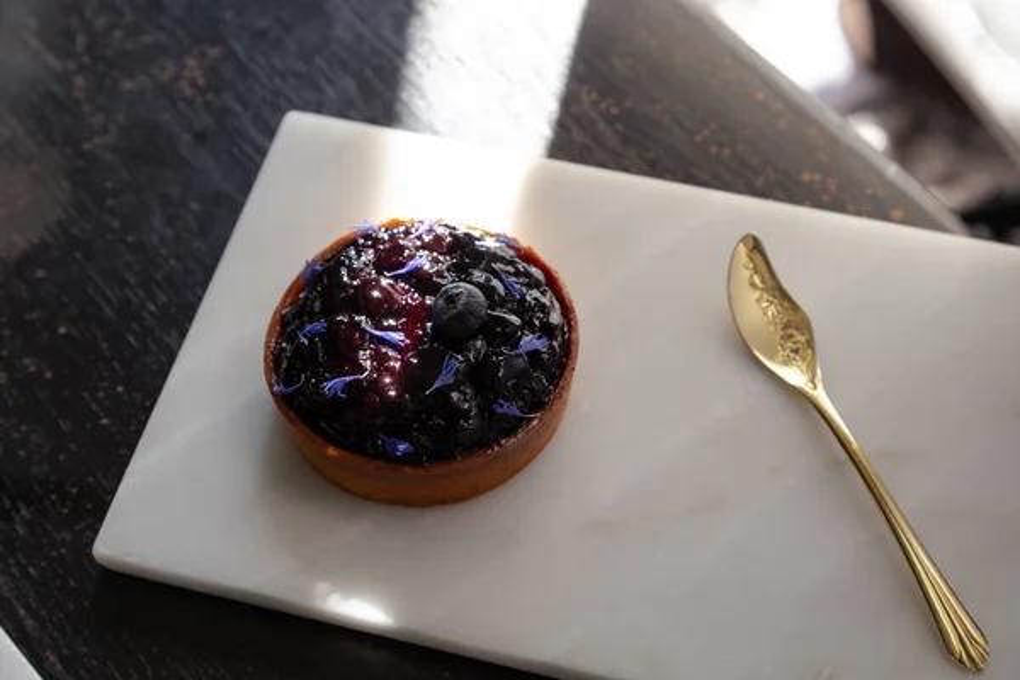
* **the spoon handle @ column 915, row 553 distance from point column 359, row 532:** 142 millimetres.
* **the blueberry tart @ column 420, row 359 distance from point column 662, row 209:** 108 millimetres.
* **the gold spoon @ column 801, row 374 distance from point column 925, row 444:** 38 millimetres.
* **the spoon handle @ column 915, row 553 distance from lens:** 432 millimetres.
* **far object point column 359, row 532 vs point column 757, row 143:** Point column 757, row 143.
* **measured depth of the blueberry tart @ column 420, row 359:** 432 millimetres.
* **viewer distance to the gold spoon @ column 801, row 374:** 467 millimetres.
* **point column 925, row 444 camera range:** 457 millimetres.
